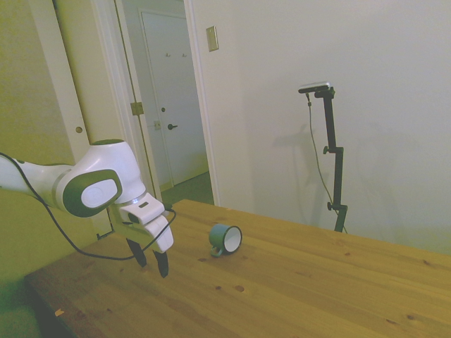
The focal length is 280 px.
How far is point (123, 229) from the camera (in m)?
0.69
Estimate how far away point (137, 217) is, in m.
0.59
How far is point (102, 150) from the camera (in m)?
0.56
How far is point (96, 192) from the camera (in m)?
0.53
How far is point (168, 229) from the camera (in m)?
0.62
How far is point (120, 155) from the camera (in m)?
0.58
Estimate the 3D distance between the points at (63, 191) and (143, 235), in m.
0.20
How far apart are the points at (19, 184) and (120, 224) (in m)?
0.23
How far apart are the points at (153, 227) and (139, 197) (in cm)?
7.5
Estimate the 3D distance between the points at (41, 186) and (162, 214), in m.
0.24
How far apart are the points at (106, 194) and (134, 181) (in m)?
0.07
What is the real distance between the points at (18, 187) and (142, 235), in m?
0.26
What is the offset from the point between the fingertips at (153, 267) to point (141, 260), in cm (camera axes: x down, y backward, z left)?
-1.2, -1.7, 3.6
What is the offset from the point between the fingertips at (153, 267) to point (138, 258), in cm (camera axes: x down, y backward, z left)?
-2.3, -0.8, 4.2
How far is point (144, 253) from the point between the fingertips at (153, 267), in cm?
4.9
